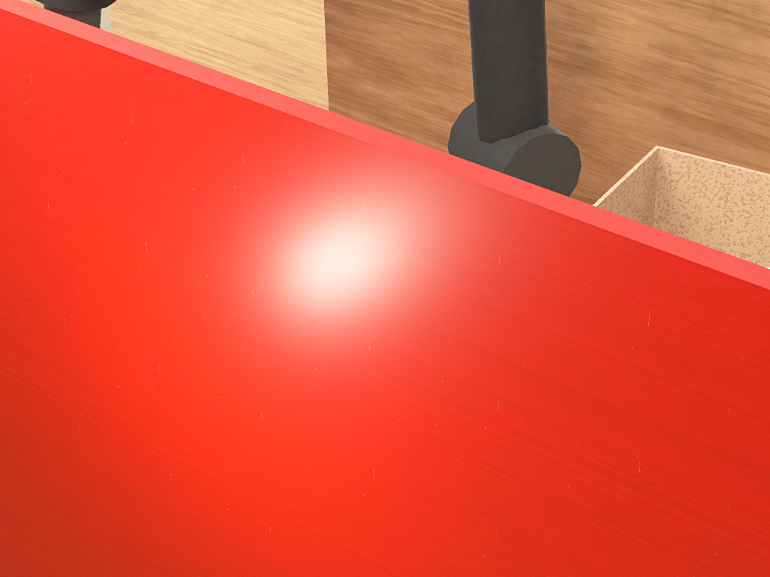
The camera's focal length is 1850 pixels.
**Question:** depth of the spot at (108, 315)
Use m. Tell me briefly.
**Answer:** Approximately 1.53 m.

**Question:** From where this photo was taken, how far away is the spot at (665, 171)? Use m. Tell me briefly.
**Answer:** 1.91 m.

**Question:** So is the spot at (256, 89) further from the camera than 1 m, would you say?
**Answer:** Yes

